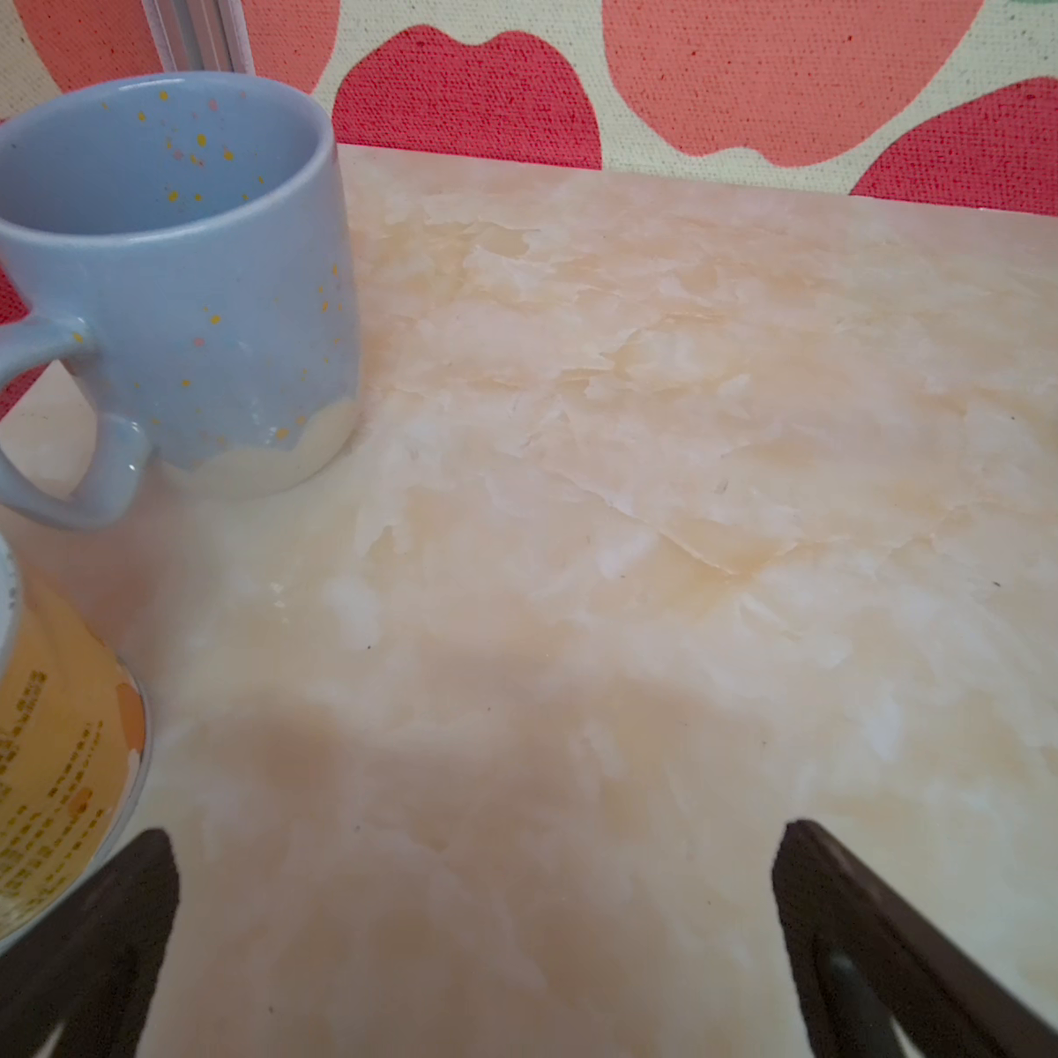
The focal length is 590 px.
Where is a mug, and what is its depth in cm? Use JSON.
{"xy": [152, 200], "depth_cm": 19.2}
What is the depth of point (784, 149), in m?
0.356
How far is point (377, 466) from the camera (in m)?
0.215
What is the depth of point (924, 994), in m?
0.065
